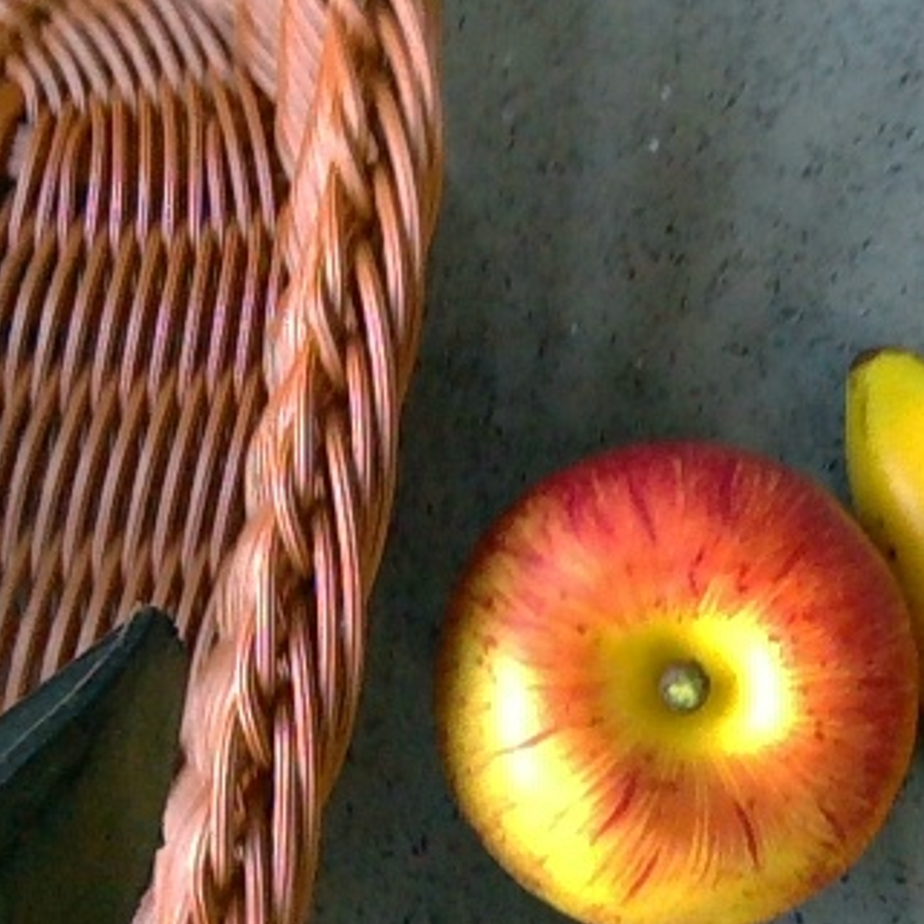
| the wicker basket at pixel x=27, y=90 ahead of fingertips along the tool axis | 15.7cm |
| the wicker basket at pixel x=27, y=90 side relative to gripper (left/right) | Left |
